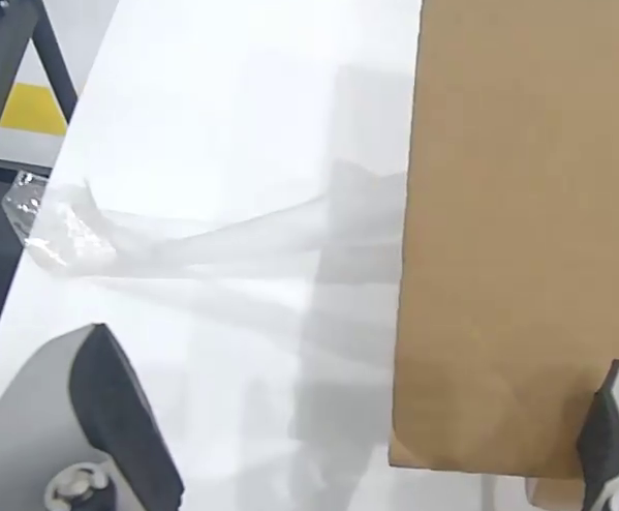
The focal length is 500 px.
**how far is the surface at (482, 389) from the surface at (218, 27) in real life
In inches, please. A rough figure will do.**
11 in

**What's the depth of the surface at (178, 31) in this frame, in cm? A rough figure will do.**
32 cm

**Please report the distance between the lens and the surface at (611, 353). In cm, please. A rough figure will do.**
12 cm

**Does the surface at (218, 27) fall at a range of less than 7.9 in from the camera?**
nope

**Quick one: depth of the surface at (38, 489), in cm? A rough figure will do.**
8 cm

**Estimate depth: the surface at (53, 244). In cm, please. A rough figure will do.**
25 cm

